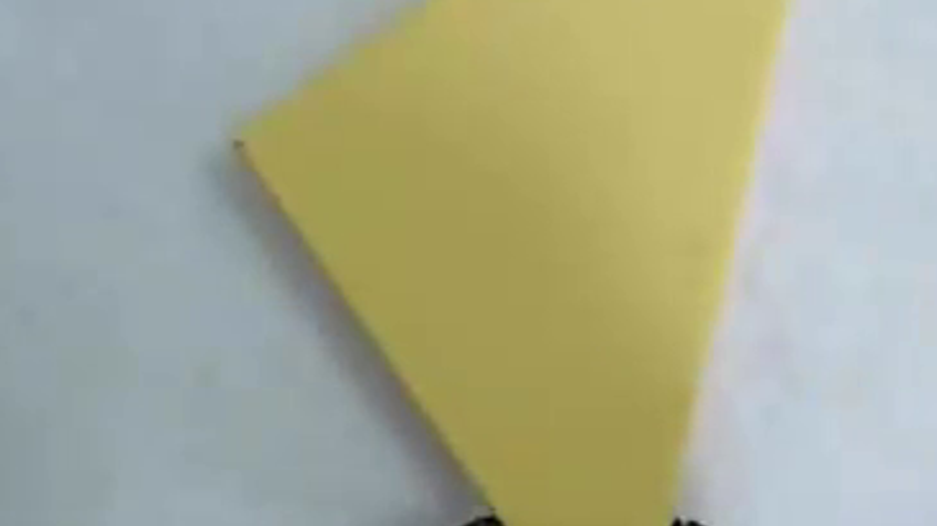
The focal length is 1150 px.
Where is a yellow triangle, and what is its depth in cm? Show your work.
Position in the image: (512, 175)
Edge pixels: (256, 122), (732, 229)
Apparent size = √((732 - 256)² + (229 - 122)²) = 488 px
Actual size ≈ 5.1 cm
Distance from the camera = focal length × actual size / apparent size = 1150 × 5.1 / 488 = 12.0 cm
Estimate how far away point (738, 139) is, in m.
0.12
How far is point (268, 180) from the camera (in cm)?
12.1
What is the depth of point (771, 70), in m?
0.12
